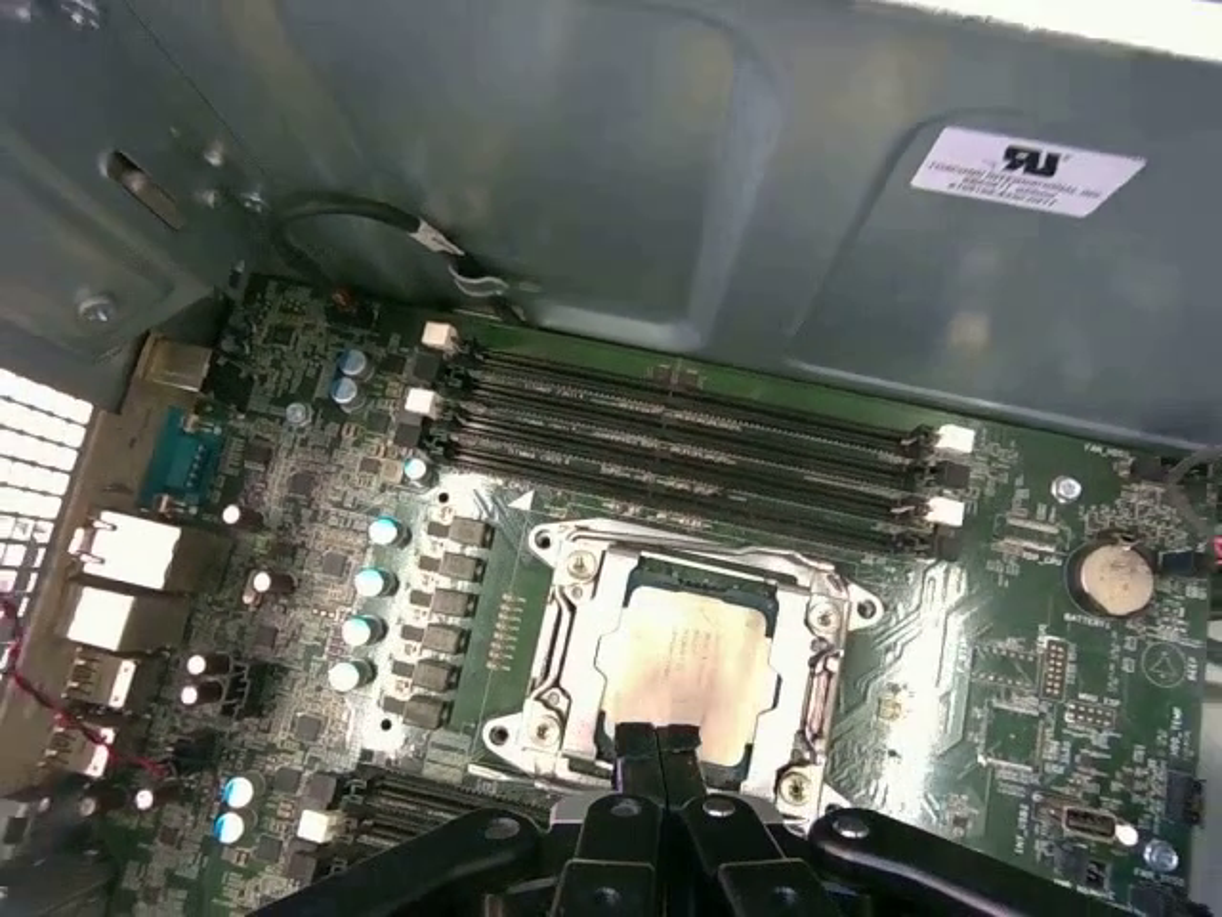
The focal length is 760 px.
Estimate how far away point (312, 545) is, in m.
0.222
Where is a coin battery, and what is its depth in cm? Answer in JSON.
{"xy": [1112, 575], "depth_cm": 21.0}
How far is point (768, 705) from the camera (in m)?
0.205
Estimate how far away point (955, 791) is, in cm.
20.6
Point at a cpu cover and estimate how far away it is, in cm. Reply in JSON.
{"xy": [569, 640], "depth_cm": 21.1}
